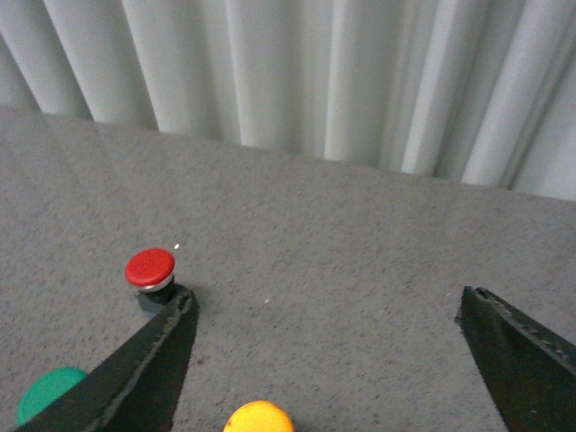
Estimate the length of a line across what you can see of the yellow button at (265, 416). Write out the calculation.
Real size: about 3.2 cm
Edge pixels: (231, 416), (288, 416)
Size in pixels = 288 - 231 = 57 px
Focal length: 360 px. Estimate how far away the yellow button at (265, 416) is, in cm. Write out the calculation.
Depth = focal length * real size / size in pixels = 360 * 3.2 / 57 = 20.2 cm
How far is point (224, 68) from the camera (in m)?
0.553
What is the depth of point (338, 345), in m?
0.311
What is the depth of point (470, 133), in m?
0.476
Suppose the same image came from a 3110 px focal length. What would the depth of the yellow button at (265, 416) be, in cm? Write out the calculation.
Depth = focal length * real size / size in pixels = 3110 * 3.2 / 57 = 174.6 cm
